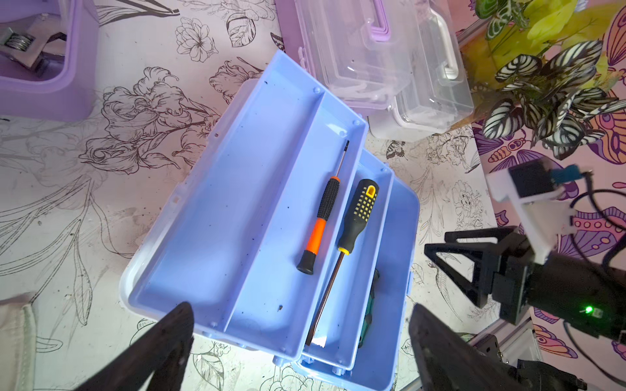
Question: how far is the orange-and-black screwdriver at (305, 266) away from the gripper tips
a. 2 cm
b. 5 cm
c. 11 cm
d. 23 cm
Answer: c

Question: Give the along-axis distance from the fingertip plane to the white lid at (355, 54).
a. 14 cm
b. 30 cm
Answer: b

Question: Tell me how to nudge the arm so it's aiming right at the white lid at (355, 54).
a. left: 7 cm and down: 11 cm
b. right: 7 cm and up: 11 cm
c. left: 7 cm and up: 11 cm
d. right: 7 cm and down: 11 cm
Answer: b

